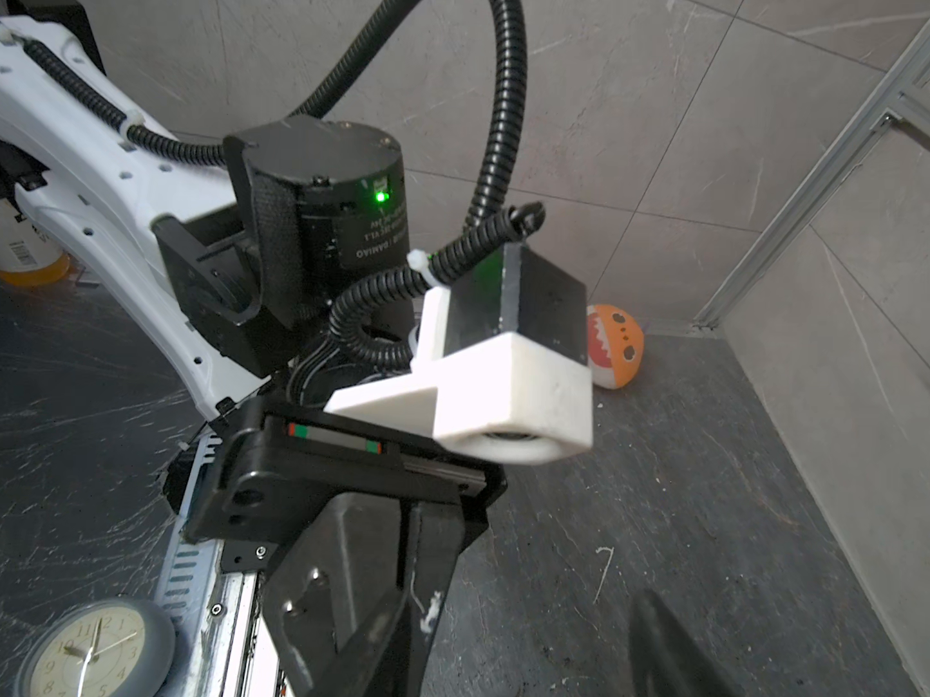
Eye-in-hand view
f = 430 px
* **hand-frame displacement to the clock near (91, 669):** left: 31.4 cm, down: 24.6 cm, forward: 13.0 cm
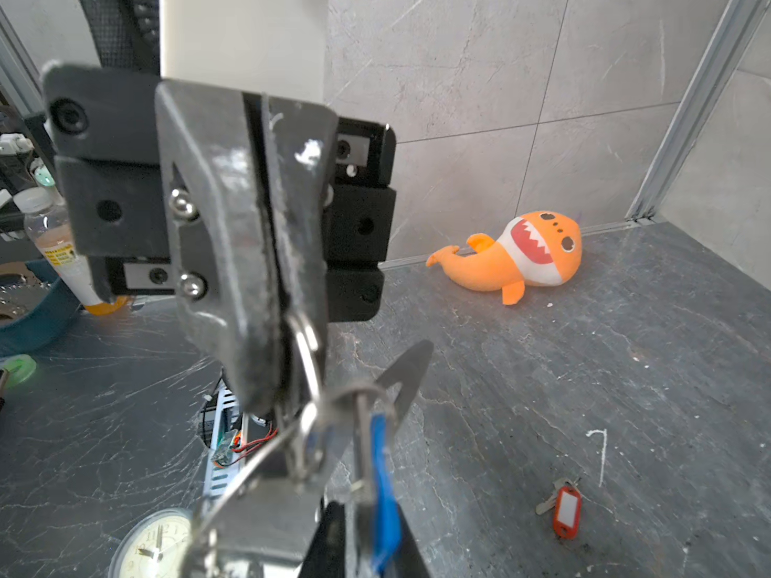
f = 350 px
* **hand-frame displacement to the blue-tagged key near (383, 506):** right: 0.6 cm, up: 1.2 cm, back: 0.6 cm
